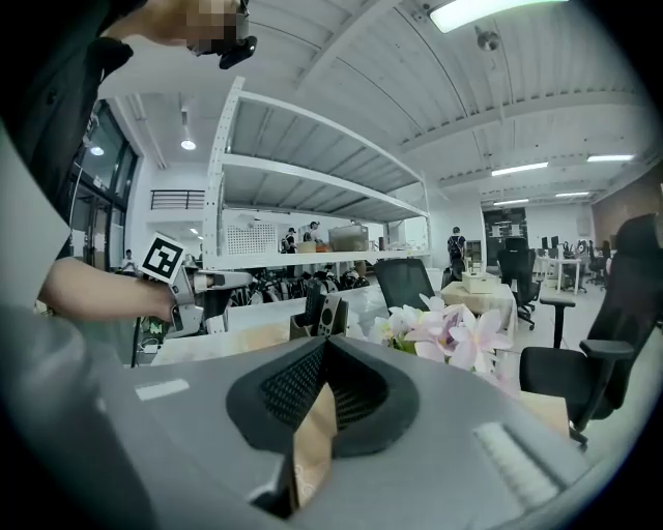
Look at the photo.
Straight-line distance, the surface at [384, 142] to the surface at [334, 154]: 165.8 centimeters.
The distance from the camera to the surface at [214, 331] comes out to 48.4 centimeters.
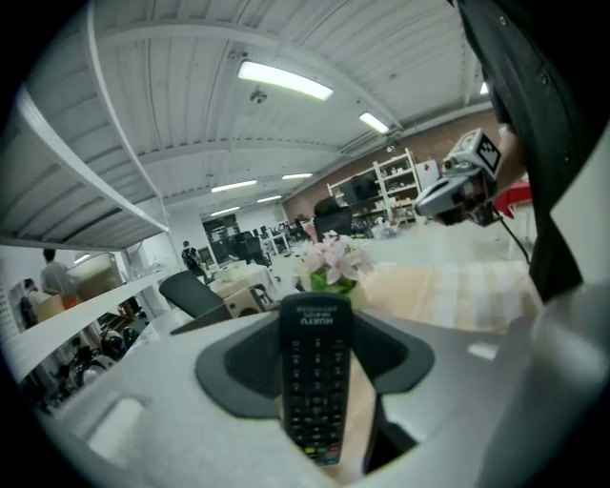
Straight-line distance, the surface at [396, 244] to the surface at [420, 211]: 301.4 centimeters.
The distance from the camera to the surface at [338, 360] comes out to 9.1 centimeters.
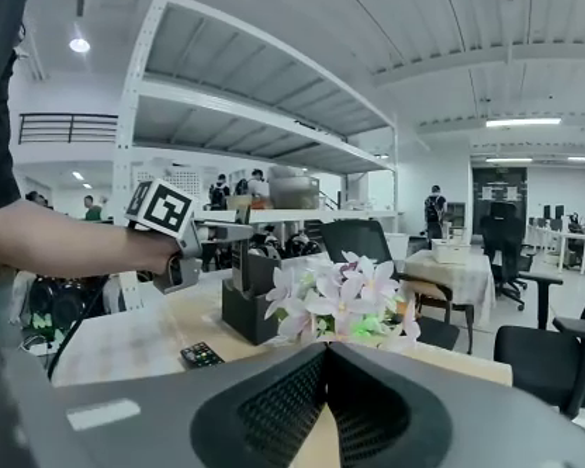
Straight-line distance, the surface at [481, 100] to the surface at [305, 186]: 336.4 centimeters.
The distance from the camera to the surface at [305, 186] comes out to 144.8 centimeters.
